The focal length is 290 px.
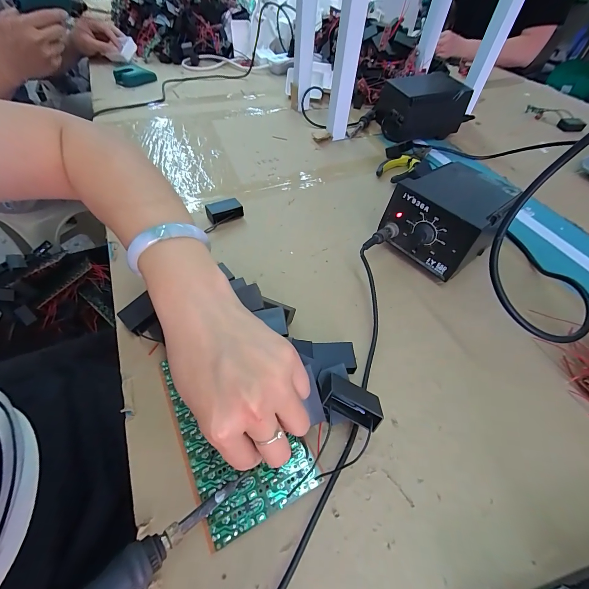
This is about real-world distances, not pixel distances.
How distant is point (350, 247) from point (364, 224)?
0.196 feet

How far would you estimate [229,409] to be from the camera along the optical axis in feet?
0.55

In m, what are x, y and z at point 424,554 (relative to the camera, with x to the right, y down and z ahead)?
(0.097, 0.193, 0.218)

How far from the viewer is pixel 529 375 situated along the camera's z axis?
0.31 m

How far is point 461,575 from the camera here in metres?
0.21

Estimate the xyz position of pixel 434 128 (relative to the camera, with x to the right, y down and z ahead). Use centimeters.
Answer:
(29.0, -34.6, 61.2)

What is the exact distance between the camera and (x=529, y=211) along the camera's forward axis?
1.604 ft

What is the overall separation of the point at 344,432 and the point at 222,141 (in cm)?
56.0

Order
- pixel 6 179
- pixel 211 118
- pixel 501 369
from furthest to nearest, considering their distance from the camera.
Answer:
pixel 211 118, pixel 501 369, pixel 6 179

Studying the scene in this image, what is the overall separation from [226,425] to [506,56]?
1499 mm

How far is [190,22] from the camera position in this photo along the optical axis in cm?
82.4

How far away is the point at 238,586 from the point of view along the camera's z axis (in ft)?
0.66

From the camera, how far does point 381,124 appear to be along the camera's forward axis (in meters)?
0.64

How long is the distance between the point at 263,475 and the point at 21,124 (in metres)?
0.33

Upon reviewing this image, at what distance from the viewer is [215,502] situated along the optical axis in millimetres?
210

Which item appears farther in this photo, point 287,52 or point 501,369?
point 287,52

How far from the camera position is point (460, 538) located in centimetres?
22.5

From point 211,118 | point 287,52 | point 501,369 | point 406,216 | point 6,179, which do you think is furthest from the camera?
point 287,52

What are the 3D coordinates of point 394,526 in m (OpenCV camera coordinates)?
(0.077, 0.180, 0.228)

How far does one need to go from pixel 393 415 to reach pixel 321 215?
11.64 inches

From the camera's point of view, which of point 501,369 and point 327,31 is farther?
point 327,31

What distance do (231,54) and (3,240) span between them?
1.39 metres

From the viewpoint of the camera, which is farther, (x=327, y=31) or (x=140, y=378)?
(x=327, y=31)
